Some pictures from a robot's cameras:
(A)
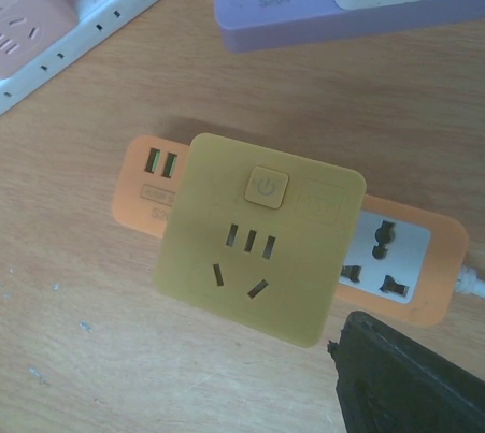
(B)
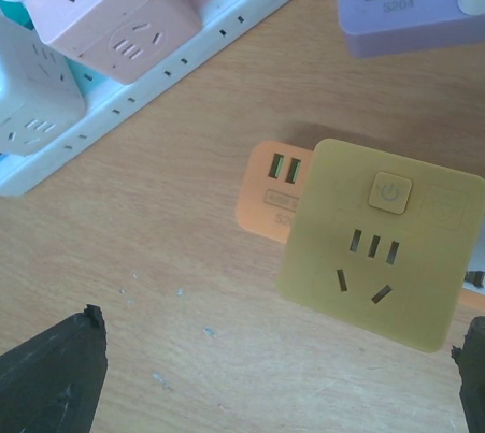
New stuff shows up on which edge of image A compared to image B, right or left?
Right
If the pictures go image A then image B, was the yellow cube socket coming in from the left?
Yes
